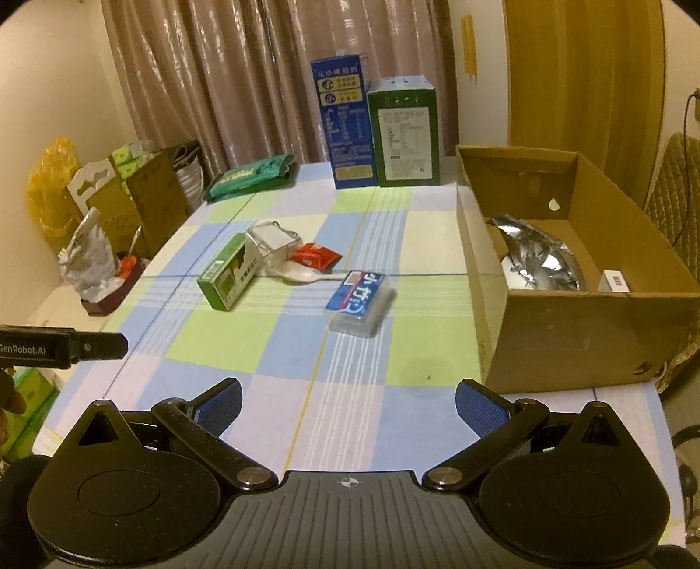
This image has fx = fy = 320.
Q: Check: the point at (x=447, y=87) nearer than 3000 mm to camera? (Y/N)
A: Y
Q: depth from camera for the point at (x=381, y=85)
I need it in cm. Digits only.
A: 57.1
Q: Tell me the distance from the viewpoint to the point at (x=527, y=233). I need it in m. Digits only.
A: 0.337
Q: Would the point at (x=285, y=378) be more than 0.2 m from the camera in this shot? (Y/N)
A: Y
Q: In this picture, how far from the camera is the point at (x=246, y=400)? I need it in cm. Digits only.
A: 33.0
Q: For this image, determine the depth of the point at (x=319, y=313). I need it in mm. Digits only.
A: 414
